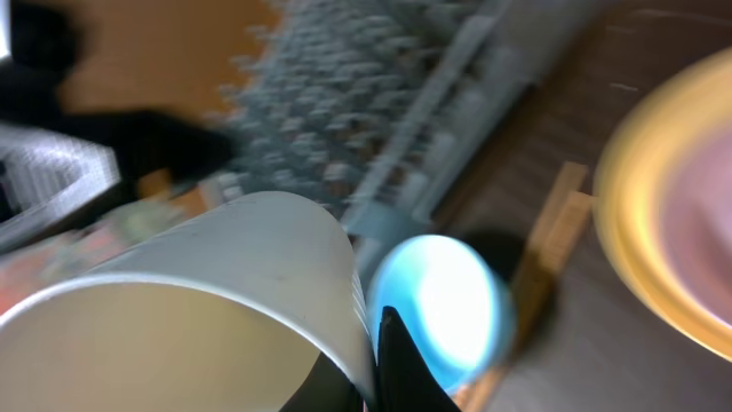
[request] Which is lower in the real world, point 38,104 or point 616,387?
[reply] point 616,387
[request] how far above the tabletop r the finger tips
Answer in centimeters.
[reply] 22.5
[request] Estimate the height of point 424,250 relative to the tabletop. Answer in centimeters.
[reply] 3.7
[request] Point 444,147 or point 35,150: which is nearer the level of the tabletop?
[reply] point 444,147
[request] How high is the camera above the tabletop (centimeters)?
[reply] 29.9
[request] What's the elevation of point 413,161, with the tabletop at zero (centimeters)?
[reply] 6.8
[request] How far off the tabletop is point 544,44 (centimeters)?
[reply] 2.6
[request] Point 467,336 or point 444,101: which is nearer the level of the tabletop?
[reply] point 467,336
